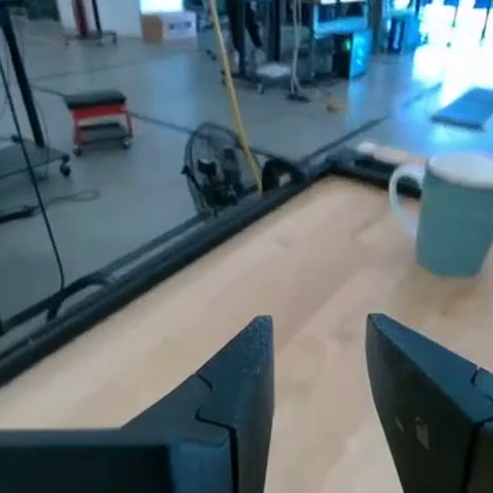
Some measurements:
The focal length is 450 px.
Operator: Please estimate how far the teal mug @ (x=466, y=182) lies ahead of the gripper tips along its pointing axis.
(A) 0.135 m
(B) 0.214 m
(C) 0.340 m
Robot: (C)
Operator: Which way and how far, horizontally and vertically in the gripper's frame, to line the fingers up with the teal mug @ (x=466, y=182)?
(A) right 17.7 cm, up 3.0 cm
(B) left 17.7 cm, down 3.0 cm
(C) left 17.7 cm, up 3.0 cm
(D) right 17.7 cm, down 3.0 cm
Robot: (D)
